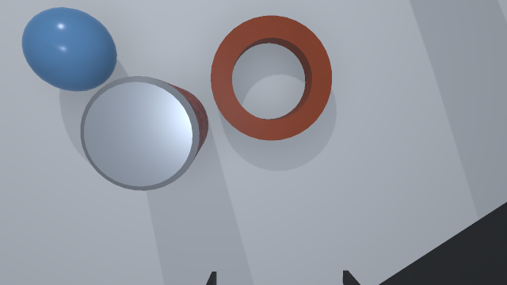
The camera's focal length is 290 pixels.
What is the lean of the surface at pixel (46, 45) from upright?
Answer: 83°
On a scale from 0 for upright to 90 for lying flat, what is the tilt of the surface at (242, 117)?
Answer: 90°
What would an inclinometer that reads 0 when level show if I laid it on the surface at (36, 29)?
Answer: 25°
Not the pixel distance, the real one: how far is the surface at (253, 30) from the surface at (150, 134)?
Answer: 14 cm
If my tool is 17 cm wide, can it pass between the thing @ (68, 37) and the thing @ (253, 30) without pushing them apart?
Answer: no
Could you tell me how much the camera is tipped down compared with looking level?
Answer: 81°
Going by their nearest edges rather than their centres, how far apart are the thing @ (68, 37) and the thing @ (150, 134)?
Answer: 3 cm
